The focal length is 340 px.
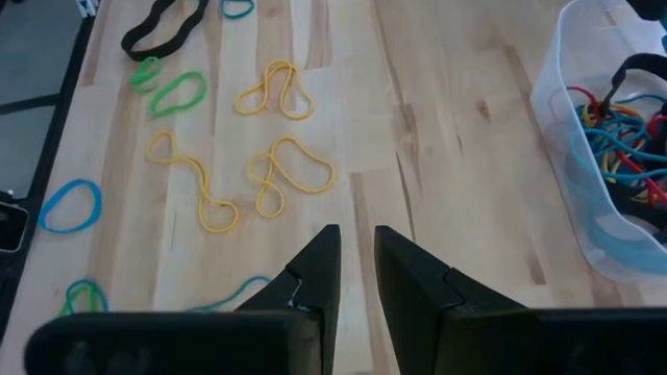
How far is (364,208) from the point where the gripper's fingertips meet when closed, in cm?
17.8

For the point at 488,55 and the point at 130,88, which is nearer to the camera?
the point at 488,55

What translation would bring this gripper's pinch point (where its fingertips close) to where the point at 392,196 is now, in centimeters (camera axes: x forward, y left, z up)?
(17.7, -4.1, 0.9)

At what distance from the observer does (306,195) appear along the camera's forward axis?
0.983 feet

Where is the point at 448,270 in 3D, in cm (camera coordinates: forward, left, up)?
(7.4, -2.6, -1.9)

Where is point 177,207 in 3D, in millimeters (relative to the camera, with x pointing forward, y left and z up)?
(317, 144, -21)

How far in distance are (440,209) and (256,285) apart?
0.161 metres

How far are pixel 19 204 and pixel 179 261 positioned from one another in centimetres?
18.1

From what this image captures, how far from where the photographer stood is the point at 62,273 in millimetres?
309

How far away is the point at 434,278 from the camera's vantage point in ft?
0.230

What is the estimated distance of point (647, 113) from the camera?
0.272 m

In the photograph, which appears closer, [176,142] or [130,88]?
[176,142]

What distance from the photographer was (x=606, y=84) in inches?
11.56

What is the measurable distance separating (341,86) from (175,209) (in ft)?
0.653

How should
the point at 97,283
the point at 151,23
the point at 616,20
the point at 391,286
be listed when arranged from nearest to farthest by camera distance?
the point at 391,286 → the point at 97,283 → the point at 616,20 → the point at 151,23

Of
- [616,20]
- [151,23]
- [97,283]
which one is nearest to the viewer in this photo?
[97,283]

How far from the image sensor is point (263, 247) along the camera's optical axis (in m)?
0.287

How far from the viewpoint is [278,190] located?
12.00 inches

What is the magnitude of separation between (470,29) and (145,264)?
38.5 centimetres

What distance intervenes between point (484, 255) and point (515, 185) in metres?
0.065

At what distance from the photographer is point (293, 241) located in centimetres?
28.5

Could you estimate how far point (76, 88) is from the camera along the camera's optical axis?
16.02 inches

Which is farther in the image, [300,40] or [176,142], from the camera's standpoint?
[300,40]

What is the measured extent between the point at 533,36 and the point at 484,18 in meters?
0.052

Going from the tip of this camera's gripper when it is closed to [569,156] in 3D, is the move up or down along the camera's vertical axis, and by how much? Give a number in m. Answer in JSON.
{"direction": "up", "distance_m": 0.040}

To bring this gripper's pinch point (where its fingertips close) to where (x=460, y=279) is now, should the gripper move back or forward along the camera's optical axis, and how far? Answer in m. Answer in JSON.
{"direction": "back", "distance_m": 0.040}

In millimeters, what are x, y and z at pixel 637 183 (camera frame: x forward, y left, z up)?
(228, -208, 1)
